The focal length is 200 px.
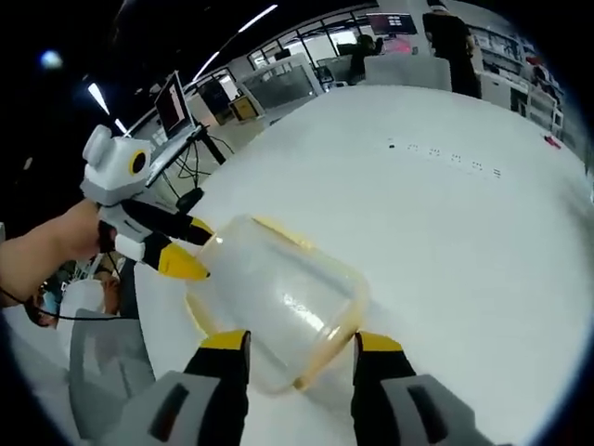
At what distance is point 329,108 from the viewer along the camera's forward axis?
0.562m

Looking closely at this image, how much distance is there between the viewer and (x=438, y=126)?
0.295 meters

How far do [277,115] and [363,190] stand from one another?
106.3 cm

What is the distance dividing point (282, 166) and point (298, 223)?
0.600ft

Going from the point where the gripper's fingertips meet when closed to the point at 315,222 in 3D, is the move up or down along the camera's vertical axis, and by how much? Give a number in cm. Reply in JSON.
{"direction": "up", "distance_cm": 7.6}

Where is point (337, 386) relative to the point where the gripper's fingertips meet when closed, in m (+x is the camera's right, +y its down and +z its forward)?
(0.024, 0.080, 0.010)

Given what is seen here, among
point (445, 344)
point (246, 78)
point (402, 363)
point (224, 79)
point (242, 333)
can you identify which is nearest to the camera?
point (402, 363)

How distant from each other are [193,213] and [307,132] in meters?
0.370

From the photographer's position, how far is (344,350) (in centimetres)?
15.7

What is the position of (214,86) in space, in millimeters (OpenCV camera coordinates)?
(-2065, -3741, 3446)

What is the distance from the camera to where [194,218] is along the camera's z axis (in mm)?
216

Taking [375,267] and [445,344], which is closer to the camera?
[445,344]

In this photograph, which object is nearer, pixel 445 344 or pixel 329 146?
pixel 445 344

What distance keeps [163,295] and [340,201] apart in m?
0.370

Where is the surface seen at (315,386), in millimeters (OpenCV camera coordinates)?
(16, 140, 144)

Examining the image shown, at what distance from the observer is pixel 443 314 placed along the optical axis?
0.135 meters

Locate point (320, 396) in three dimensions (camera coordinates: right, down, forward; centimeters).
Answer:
(2.1, 14.7, 13.6)

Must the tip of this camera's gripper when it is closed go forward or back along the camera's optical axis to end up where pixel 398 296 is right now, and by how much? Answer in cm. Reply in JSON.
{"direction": "forward", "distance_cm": 3.9}

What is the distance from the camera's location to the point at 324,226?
0.841 feet

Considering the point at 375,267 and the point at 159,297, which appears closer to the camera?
the point at 375,267

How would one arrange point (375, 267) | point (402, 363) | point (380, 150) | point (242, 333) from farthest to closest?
point (380, 150)
point (375, 267)
point (242, 333)
point (402, 363)

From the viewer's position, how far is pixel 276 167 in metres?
0.410

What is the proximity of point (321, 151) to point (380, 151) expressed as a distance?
124 mm

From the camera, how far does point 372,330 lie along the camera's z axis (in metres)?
0.159

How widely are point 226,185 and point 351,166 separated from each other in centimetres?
31.1

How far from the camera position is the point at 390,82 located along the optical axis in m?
0.583

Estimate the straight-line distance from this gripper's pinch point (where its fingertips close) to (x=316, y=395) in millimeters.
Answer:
92
